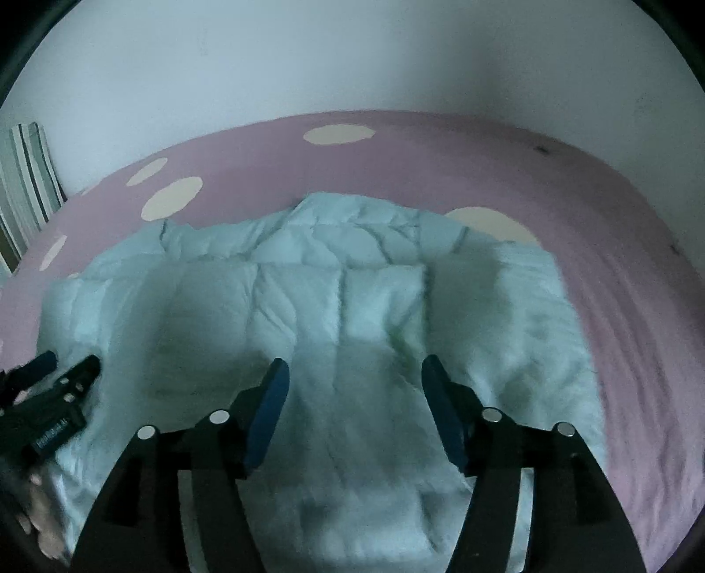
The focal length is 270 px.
> depth of the point at (360,318)
(in inches)
Relative to the camera, the point at (360,318) sits at a depth of 5.8in.
> Which is the more faraway one, the plain white wall near (353,66) or the point at (351,265)?
Of the plain white wall near (353,66) and the point at (351,265), the one with the larger depth is the plain white wall near (353,66).
> Of the point at (511,195) and the point at (461,95), is the latter farther from the camera? (Y/N)
Y.
> How much deeper does the point at (541,132) sit in the image than the point at (435,468) in inches?
Along the viewing axis, the point at (541,132) lies beyond the point at (435,468) by 12.5in.
> The point at (535,152) — depth in inches?
By my estimate, the point at (535,152) is 13.6in from the camera.
> Could you work out the distance between the point at (435,468) and the plain white wall near (353,66) in inches?
From the point at (435,468) to the plain white wall near (353,66) it is 22.5in.
